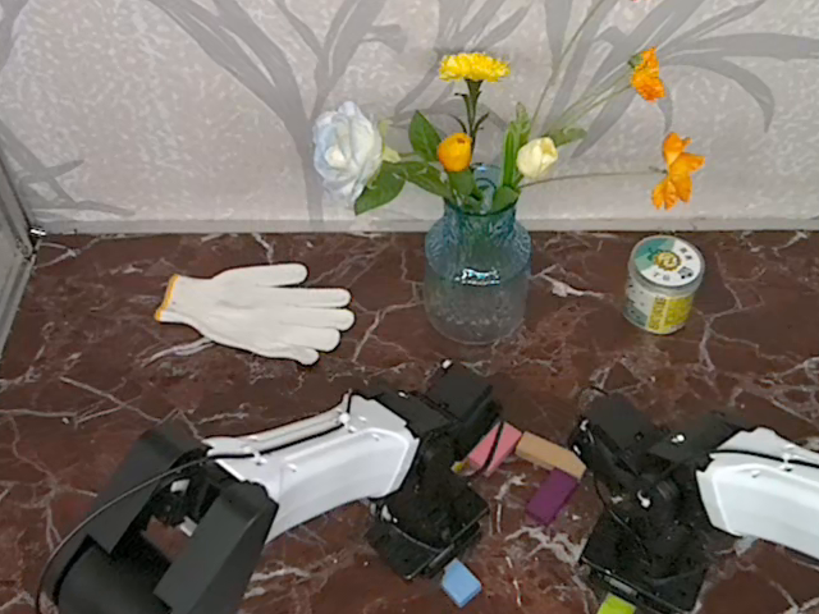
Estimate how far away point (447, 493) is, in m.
0.817
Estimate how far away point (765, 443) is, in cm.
63.7
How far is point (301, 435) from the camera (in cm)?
61.1
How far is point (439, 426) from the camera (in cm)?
70.9
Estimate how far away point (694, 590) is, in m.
0.795
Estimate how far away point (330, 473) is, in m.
0.612
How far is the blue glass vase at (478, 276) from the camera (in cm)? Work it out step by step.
Opposite edges: (426, 276), (529, 276)
Real span ≈ 11.4 cm
Apparent span = 529 - 426 = 103 px
Focal length ≈ 940 px
Depth = focal length · real span / apparent span = 940 · 11.4 / 103 = 104.0 cm
